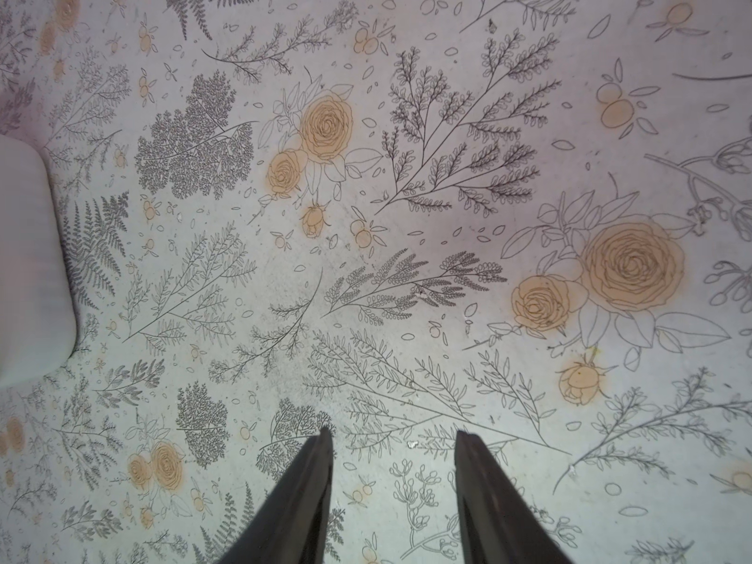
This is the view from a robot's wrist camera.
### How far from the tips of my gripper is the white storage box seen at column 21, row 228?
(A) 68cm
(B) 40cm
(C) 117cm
B

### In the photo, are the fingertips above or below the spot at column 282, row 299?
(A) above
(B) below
B

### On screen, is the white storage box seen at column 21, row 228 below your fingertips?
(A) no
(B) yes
A

